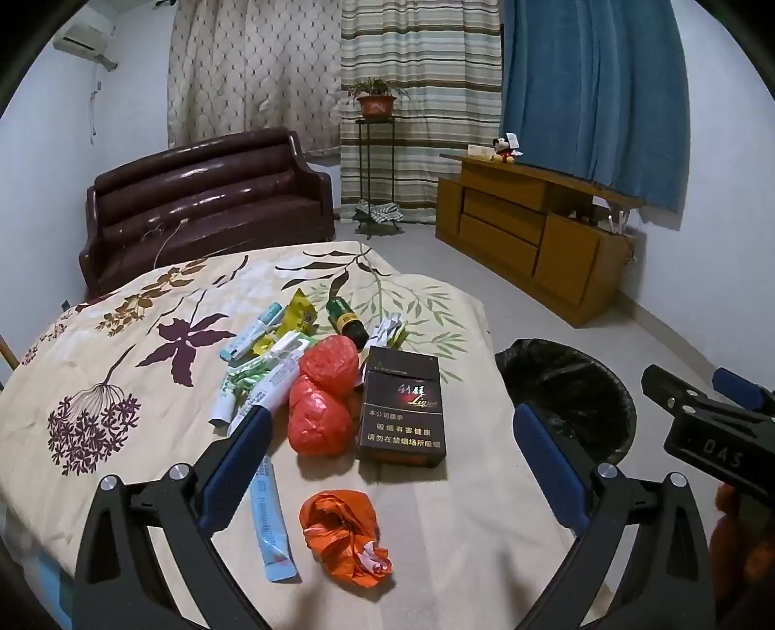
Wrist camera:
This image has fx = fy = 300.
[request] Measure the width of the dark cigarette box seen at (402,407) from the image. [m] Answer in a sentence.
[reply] The dark cigarette box seen at (402,407) is approximately 0.05 meters in width.
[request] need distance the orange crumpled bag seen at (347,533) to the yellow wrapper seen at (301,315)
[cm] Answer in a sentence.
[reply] The orange crumpled bag seen at (347,533) and the yellow wrapper seen at (301,315) are 22 centimeters apart.
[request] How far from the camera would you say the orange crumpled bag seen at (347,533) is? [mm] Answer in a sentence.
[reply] The orange crumpled bag seen at (347,533) lies at roughly 124 millimeters from the camera.
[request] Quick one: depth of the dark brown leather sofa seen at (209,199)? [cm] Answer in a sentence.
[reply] The camera sees the dark brown leather sofa seen at (209,199) at a depth of 180 centimeters.
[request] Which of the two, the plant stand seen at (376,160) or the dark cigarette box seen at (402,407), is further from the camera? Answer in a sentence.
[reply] Ranking the plant stand seen at (376,160) and the dark cigarette box seen at (402,407) by depth, the farther comes out as the plant stand.
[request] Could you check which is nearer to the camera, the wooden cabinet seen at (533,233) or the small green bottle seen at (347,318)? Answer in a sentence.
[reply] Between the wooden cabinet seen at (533,233) and the small green bottle seen at (347,318), the one closer to the camera is the small green bottle.
